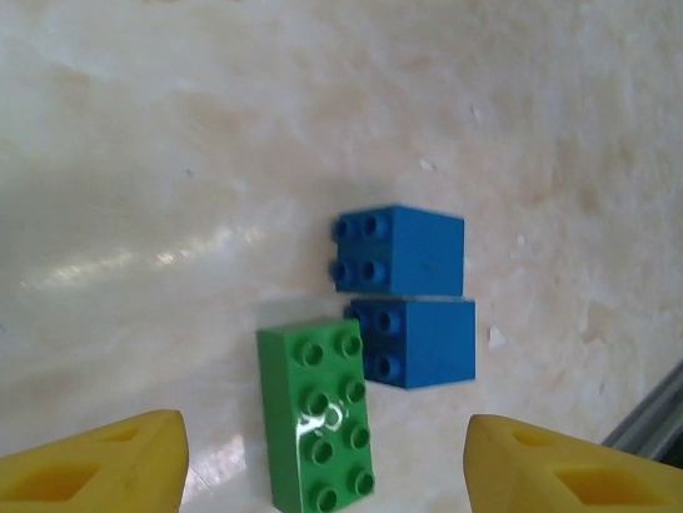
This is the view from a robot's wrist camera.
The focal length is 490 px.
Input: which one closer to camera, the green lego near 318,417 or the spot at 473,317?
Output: green lego near 318,417
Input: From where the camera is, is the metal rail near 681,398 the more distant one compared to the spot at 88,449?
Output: yep
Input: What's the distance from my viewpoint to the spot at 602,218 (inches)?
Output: 13.2
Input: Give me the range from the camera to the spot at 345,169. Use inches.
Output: 7.9
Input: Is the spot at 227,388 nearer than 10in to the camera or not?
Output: yep
